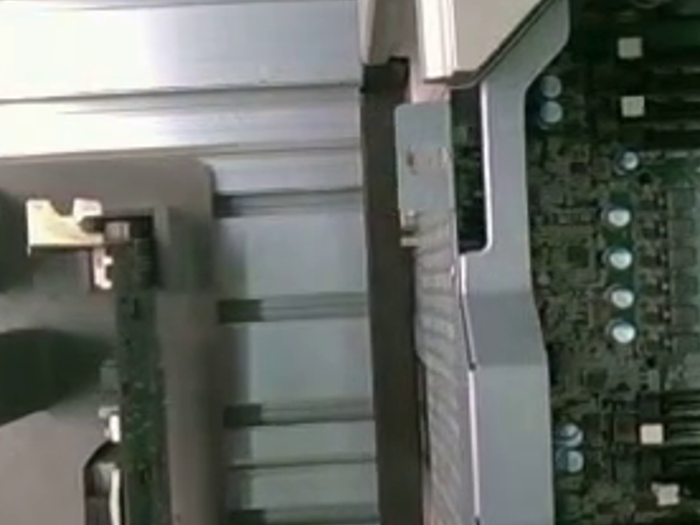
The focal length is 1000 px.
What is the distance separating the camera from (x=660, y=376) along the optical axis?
35.8cm

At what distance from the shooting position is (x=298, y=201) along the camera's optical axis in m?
0.379

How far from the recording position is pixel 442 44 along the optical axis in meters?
0.221

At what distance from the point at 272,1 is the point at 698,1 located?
0.153 metres

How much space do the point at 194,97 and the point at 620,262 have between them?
0.168m

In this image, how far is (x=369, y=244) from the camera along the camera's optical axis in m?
0.363

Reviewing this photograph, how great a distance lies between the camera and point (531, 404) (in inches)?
8.24

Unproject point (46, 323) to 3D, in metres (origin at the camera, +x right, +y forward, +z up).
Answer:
(-0.111, 0.370, -0.023)

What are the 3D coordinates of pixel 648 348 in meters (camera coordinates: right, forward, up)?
(0.108, 0.358, -0.031)

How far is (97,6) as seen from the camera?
380 mm

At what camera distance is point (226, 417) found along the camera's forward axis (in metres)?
0.377

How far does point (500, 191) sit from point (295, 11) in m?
0.180

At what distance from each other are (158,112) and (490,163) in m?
0.187

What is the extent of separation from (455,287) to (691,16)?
0.186m

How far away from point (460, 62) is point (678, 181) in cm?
17.3

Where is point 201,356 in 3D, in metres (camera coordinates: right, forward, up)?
(-0.055, 0.372, -0.035)

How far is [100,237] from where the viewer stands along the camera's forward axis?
25.6 cm

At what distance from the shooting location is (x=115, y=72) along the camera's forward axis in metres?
0.379
